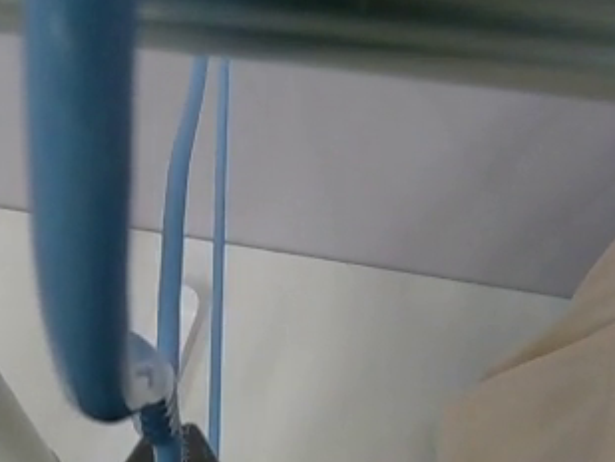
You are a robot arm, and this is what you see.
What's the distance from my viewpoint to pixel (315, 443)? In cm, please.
Around 50.8 cm.
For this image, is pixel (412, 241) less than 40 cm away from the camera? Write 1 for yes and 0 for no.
0
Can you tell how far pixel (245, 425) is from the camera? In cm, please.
Around 51.2 cm.
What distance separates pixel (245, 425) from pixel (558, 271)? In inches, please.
Around 9.0 in.
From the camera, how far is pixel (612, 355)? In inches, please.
Around 10.4 in.
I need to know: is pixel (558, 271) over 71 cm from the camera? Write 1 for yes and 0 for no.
0
